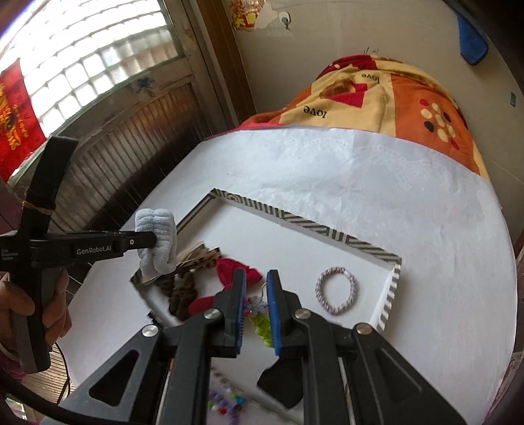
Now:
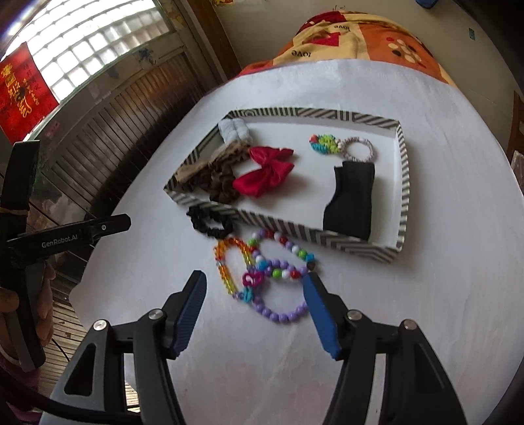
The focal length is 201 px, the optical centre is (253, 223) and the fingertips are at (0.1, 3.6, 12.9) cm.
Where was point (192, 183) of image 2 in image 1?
[156, 284]
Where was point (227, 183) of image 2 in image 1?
[185, 301]
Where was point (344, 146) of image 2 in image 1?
[321, 282]
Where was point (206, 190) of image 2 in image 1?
[168, 297]
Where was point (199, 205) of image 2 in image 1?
[157, 315]
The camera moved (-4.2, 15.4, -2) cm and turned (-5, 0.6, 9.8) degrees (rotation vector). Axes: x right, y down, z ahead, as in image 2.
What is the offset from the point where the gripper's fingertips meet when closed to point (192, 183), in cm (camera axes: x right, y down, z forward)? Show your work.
In image 1: (156, 284)
Lens distortion: too large to triangulate
Depth: about 31.1 cm
Right of the camera: about -9.8 cm
Down from the camera: about -6.5 cm
From the fingertips = (right, down, depth) - fingertips = (-9.8, -6.5, 31.1) - (0.1, 3.6, 12.9) = (-9.9, -10.1, 18.2) cm
Is that point where the fingertips would close? no
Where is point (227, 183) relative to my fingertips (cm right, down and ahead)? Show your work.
In image 1: (185, 301)
Lens distortion: too large to triangulate
Depth: about 27.3 cm
Right of the camera: about -3.6 cm
Down from the camera: about -5.6 cm
From the fingertips = (right, down, depth) - fingertips = (-3.6, -5.6, 27.3) - (0.1, 3.6, 12.9) = (-3.7, -9.2, 14.4) cm
Is that point where the fingertips would close? no
